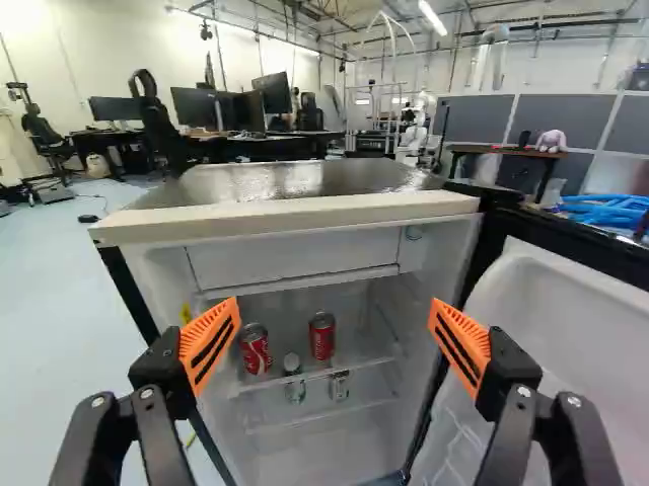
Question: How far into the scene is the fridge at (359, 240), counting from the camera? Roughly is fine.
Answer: about 40 cm

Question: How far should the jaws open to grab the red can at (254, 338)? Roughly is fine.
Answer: about 5 cm

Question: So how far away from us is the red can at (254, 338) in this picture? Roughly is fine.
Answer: about 49 cm

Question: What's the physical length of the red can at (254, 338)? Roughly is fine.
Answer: about 11 cm

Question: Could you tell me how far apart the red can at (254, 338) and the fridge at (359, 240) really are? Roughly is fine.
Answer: about 30 cm

